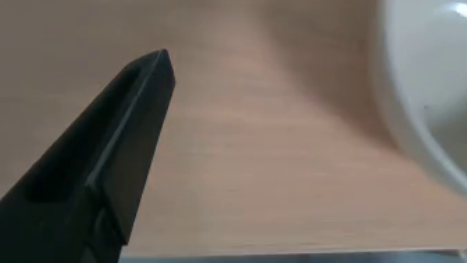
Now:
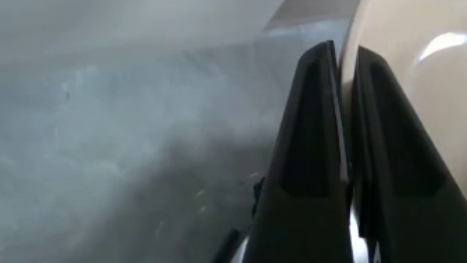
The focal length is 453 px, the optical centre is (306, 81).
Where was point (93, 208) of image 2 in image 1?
out of view
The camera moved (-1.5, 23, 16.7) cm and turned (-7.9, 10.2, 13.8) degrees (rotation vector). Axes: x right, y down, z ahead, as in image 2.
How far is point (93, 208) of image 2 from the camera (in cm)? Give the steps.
Match in image 1: out of view, so can't triangulate
Depth by eye ~ 67.2 cm
